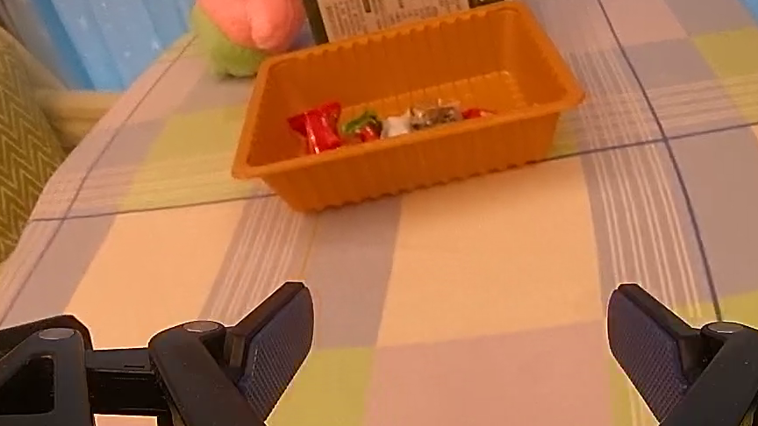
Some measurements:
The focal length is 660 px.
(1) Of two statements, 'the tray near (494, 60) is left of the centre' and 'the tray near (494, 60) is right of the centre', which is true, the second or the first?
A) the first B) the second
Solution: B)
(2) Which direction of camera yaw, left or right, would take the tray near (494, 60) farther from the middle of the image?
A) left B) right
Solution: A)
